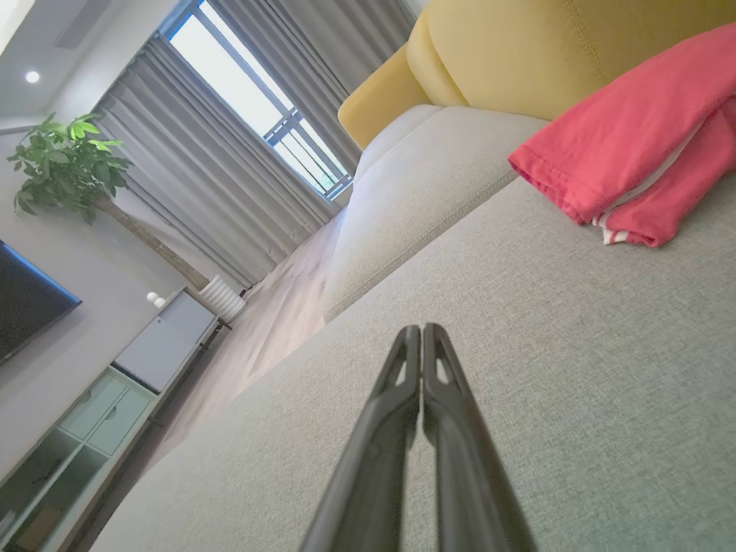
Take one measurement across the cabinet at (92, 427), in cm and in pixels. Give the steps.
Real size ~ 35.2 cm
Edge pixels: (70, 408), (124, 456)
Apparent size = sqrt((124 - 70)**2 + (456 - 408)**2) = 72 px
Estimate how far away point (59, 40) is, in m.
2.59
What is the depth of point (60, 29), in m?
2.53
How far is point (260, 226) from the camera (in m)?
3.79
